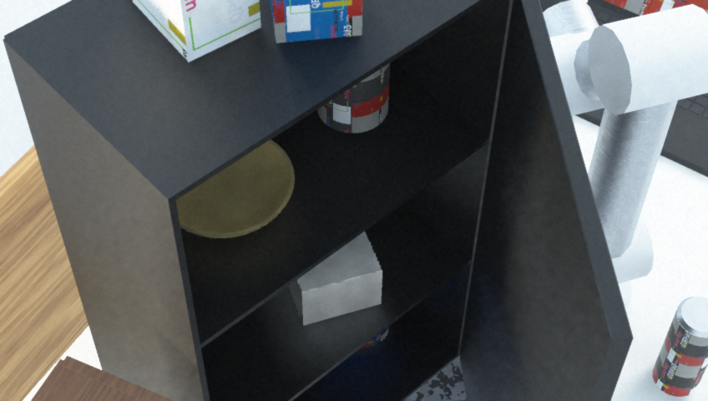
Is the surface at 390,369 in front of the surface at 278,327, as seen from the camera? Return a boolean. False
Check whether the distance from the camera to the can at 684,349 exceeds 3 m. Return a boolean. False
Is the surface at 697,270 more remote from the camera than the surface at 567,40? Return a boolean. True
